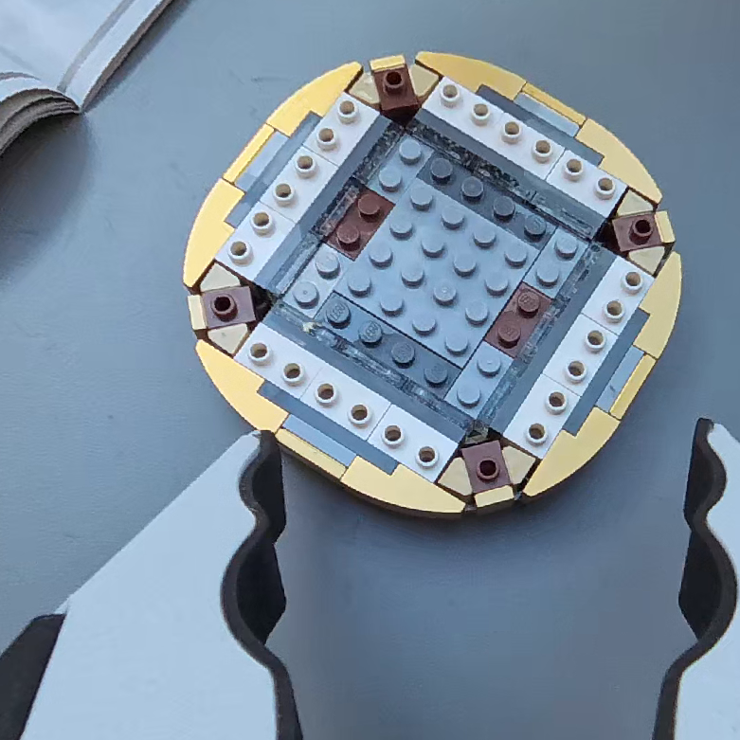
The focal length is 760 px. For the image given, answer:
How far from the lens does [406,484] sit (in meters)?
0.153

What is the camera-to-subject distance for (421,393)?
0.522ft

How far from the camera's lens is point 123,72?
0.699ft

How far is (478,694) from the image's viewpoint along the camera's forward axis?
151 millimetres

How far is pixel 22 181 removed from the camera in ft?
0.669

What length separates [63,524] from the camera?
0.568 ft

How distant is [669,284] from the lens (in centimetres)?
16.3

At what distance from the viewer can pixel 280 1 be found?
0.217 meters
